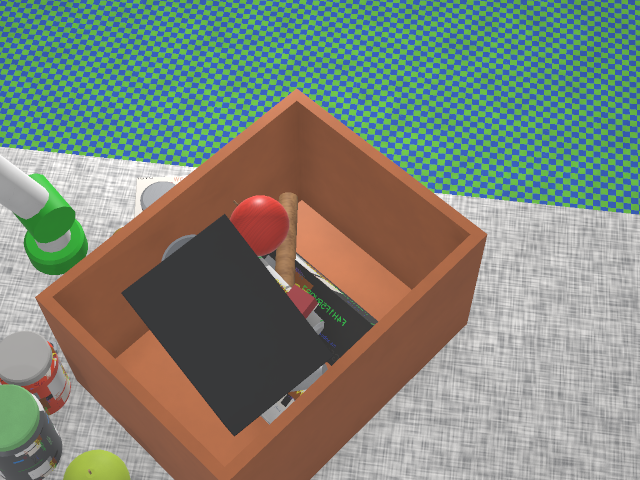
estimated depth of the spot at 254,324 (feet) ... 3.6
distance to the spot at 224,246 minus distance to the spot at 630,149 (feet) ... -4.2
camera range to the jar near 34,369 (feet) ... 4.1
